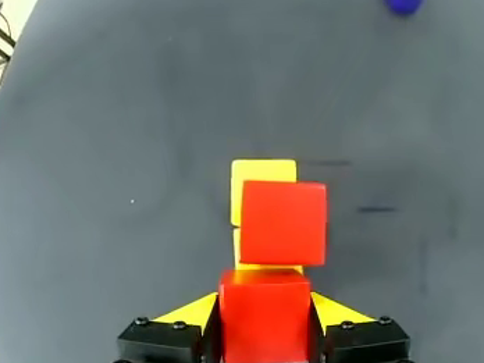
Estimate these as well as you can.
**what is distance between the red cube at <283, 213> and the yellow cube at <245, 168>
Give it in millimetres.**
38 mm

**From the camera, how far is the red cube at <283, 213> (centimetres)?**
10 cm

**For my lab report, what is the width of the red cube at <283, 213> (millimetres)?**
30 mm

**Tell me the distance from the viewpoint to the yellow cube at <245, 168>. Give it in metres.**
0.13 m

